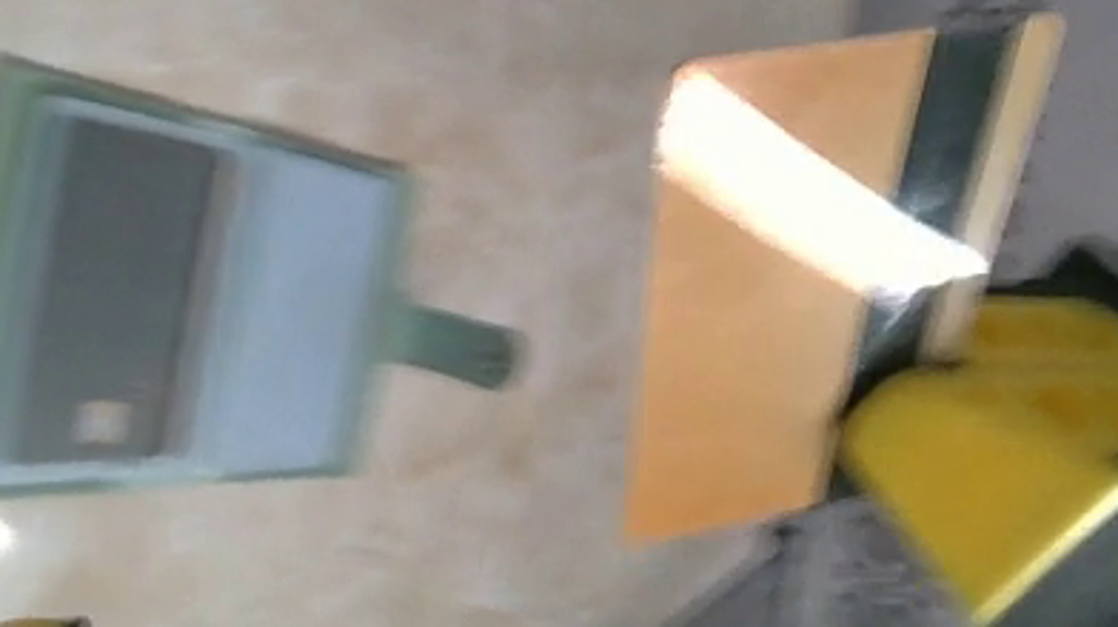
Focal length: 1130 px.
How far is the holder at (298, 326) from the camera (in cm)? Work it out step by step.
Real size ≈ 10.3 cm
Edge pixels: (187, 480), (269, 130)
Size in pixels = sqrt((269 - 187)^2 + (480 - 130)^2) = 359 px
Depth = focal length * real size / size in pixels = 1130 * 10.3 / 359 = 32.4 cm
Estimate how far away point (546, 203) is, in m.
0.458
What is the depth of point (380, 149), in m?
0.369
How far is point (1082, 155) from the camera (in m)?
0.690
